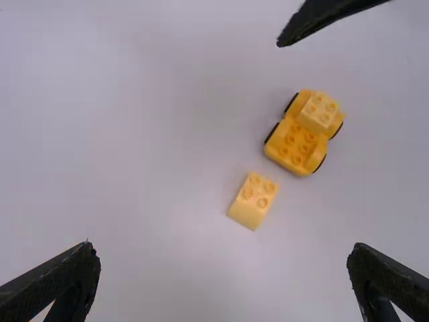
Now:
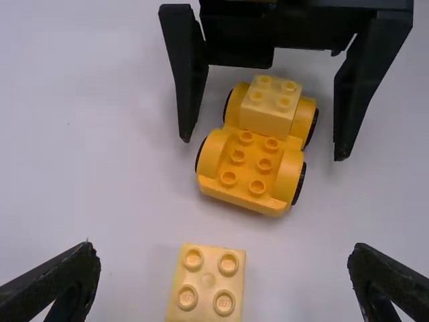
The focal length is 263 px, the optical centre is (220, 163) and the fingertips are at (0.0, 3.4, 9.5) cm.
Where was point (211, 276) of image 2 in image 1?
[260, 190]
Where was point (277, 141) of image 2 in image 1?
[314, 135]
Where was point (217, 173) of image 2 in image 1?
[279, 147]
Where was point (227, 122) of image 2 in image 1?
[287, 115]
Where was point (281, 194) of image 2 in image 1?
[308, 167]
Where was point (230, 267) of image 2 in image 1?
[270, 190]
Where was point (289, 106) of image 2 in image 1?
[328, 120]
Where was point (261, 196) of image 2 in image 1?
[297, 165]
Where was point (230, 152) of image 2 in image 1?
[288, 136]
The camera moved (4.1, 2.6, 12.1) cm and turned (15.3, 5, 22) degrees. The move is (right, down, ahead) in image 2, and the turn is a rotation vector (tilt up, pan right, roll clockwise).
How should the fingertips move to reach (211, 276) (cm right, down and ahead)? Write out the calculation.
Match in image 1: (260, 190)
Lens distortion: small
With the camera's turn undone = (260, 190) rotated by (-15.3, -5, -22) degrees = (260, 248)
Parallax in x = 260 − 211 = 49 px
Pixels from centre = 260 − 220 = 40 px
Depth = (focal length × move right − pixels from centre × move ahead) / parallax = (263 × 4.1 − 40 × 12.1) / 49 = (1078.3 − 484) / 49 = 594.3 / 49 = 12.1 cm
Right of the camera = (x − centre x) × depth / focal length = (211 − 220) × 12.1 / 263 = -0.4 cm
Down from the camera = (y − centre y) × depth / focal length = (276 − 163) × 12.1 / 263 = 5.2 cm
Offset = (right, down, depth) − fingertips = (-0.4, 5.2, 12.1) − (0.0, 3.4, 9.5) = (-0.4, 1.8, 2.6) cm
Between the fingers? no
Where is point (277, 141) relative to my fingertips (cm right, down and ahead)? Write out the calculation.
Match in image 1: (314, 135)
Lens distortion: small
With the camera's turn undone = (314, 135) rotated by (-15.3, -5, -22) degrees = (285, 176)
Parallax in y = 176 − 141 = 35 px
Pixels from centre = 176 − 163 = 13 px
Depth = (focal length × move down − pixels from centre × move ahead) / parallax = (263 × 2.6 − 13 × 12.1) / 35 = (683.8 − 157.3) / 35 = 526.5 / 35 = 15.0 cm
Right of the camera = (x − centre x) × depth / focal length = (277 − 220) × 15.0 / 263 = 3.3 cm
Down from the camera = (y − centre y) × depth / focal length = (141 − 163) × 15.0 / 263 = -1.3 cm
Offset = (right, down, depth) − fingertips = (3.3, -1.3, 15.0) − (0.0, 3.4, 9.5) = (3.3, -4.7, 5.5) cm
Between the fingers? no
